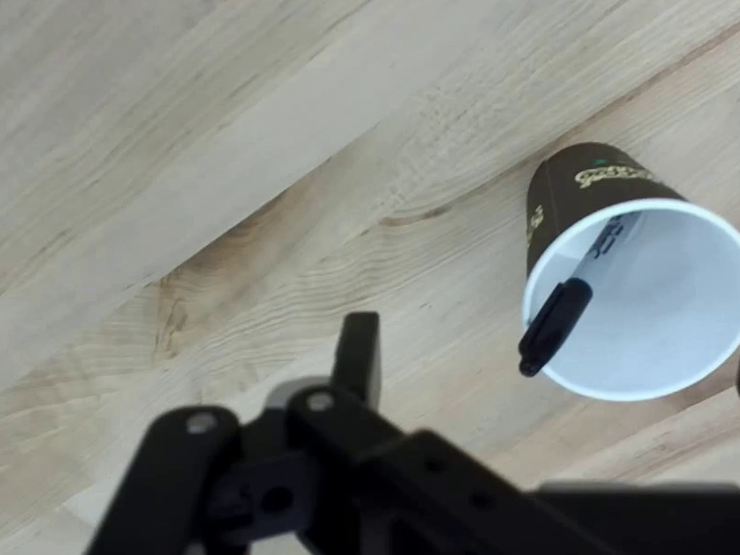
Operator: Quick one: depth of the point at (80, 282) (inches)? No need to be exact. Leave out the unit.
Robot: 15
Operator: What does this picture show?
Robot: A black-capped marker rests inside a dark brown paper cup with a white interior on a light wooden surface, with a black gripper in the foreground.
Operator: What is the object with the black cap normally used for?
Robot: It is normally used for writing or drawing.
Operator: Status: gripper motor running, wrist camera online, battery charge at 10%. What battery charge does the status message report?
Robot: The battery charge is reported as 10%.
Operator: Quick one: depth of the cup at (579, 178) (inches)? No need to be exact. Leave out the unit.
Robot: 11
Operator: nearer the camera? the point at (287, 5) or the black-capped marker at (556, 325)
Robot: black-capped marker at (556, 325)
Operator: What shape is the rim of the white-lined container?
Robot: Round, like a circle
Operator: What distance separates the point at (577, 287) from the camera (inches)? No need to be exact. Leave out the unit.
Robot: 10
